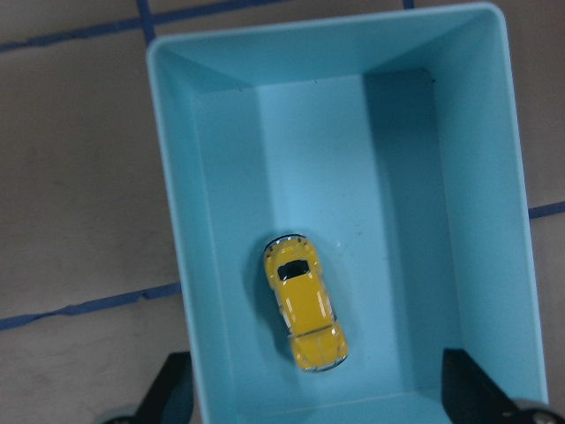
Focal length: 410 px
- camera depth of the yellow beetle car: 335 mm
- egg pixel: egg not found
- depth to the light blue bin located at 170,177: 269 mm
